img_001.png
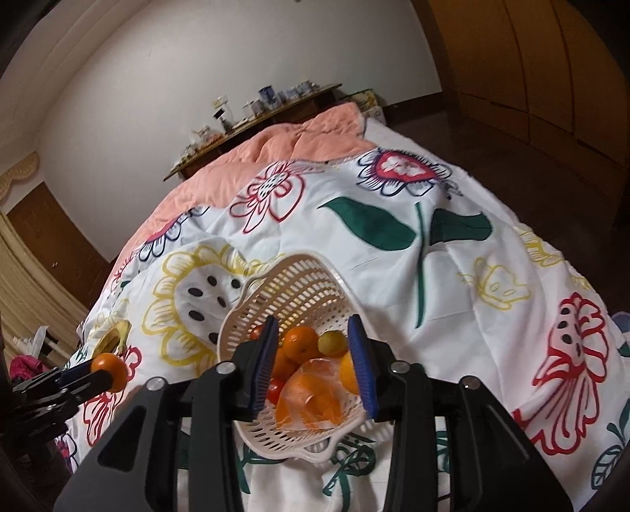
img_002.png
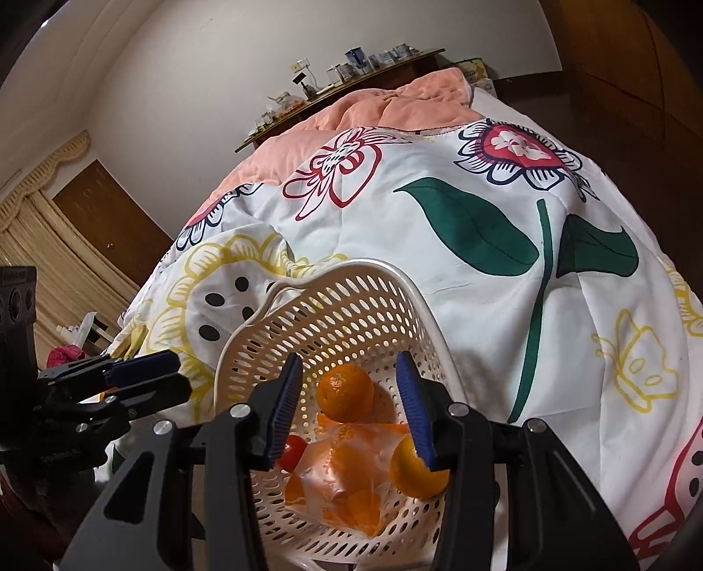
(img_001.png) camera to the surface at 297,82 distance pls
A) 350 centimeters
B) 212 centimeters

B

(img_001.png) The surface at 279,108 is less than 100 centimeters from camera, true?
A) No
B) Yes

A

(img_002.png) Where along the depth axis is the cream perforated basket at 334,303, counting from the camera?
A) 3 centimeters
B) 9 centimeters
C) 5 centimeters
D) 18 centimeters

D

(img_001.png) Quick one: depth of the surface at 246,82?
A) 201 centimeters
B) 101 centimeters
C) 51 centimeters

A

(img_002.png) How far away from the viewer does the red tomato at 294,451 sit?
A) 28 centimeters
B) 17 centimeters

B

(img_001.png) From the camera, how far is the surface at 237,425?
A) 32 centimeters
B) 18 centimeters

B

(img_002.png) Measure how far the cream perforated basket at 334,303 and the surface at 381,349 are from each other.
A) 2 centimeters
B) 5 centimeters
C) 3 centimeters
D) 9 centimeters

B

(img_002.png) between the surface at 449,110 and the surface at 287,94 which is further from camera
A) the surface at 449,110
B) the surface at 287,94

B

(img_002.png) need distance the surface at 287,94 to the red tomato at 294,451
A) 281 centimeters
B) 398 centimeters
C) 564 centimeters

A

